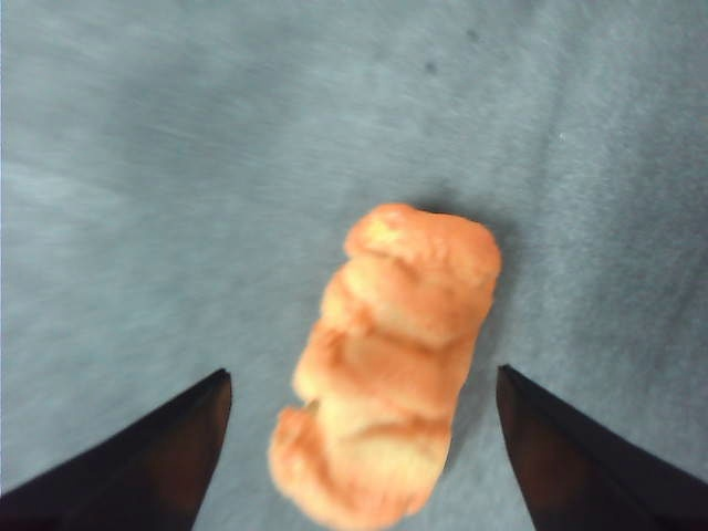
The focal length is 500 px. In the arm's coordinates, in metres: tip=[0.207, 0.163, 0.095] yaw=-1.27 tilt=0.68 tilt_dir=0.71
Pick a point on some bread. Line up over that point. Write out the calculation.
Bread: at (387, 366)
Where the gripper would land: (399, 385)
Gap right in the image ~ -0.003 m
Gap up in the image ~ 0.006 m
Image right, in the arm's axes = (cos(yaw), sin(yaw)) = (cos(-1.27), sin(-1.27)) = (0.296, -0.955)
Image up, in the arm's axes = (-sin(yaw), cos(yaw)) = (0.955, 0.296)
Move = gap right * image right + gap up * image up = -0.003 * (0.296, -0.955) + 0.006 * (0.955, 0.296) = (0.005, 0.005) m
Target = tip + move = (0.207, 0.163) + (0.005, 0.005) = (0.212, 0.168) m
Distance to move = sqrt(0.005**2 + 0.005**2) = 0.007 m
Lined up before moving (within 0.02 m)? 0.007 < 0.02, so yes
